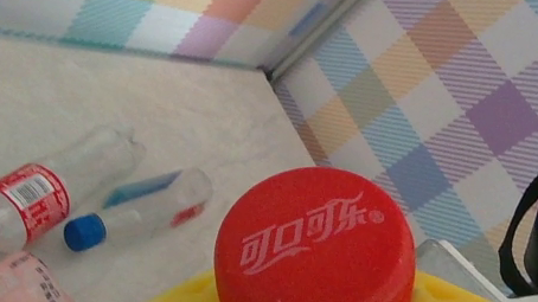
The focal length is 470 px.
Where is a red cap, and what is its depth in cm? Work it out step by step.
Pixel: (315, 248)
Edge pixels: (216, 276), (414, 276)
Apparent size = 414 - 216 = 198 px
Real size ~ 2.8 cm
Distance from the camera = focal length * real size / apparent size = 470 * 2.8 / 198 = 6.6 cm
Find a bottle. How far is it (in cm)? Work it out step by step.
Pixel: (147, 206)
Edge pixels: (64, 230), (211, 191)
Apparent size = sqrt((211 - 64)**2 + (230 - 191)**2) = 152 px
Real size ~ 15.7 cm
Distance from the camera = focal length * real size / apparent size = 470 * 15.7 / 152 = 48.5 cm
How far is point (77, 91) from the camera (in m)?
0.551
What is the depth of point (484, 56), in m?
0.744
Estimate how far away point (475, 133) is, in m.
0.752
